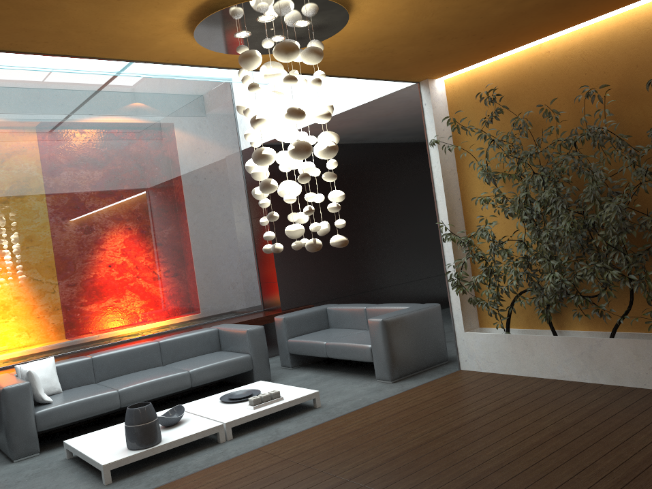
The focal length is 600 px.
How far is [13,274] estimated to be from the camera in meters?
6.91

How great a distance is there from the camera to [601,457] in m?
3.65

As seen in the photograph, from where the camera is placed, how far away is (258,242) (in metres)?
8.88

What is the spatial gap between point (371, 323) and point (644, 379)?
2.49 metres

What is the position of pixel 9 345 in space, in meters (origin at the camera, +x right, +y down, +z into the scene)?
(-3.59, 1.15, 6.83)

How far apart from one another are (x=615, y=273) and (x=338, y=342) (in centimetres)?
300

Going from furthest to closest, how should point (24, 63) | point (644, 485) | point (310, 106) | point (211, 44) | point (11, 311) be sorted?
point (310, 106), point (11, 311), point (24, 63), point (211, 44), point (644, 485)

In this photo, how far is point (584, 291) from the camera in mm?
5020

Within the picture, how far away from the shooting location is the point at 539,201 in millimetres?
5247

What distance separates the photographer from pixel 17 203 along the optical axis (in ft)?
22.9

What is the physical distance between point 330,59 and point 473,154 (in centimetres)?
195

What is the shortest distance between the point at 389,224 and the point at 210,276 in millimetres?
3223

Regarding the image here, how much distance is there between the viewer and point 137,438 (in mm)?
4583

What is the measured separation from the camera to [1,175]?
272 inches

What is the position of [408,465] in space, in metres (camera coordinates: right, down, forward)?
(0.53, 1.43, 3.93)

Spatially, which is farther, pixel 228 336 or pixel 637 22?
pixel 228 336

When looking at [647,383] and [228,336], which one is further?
[228,336]

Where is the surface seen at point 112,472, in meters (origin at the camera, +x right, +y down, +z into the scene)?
(-1.63, 1.74, 4.62)

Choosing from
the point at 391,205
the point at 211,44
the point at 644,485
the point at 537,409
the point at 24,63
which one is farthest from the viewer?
the point at 391,205

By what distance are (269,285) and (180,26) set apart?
537 cm

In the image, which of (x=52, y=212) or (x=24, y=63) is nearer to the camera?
(x=24, y=63)

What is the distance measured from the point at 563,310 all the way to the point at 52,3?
4.73 metres

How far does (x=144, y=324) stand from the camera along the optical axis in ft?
25.7
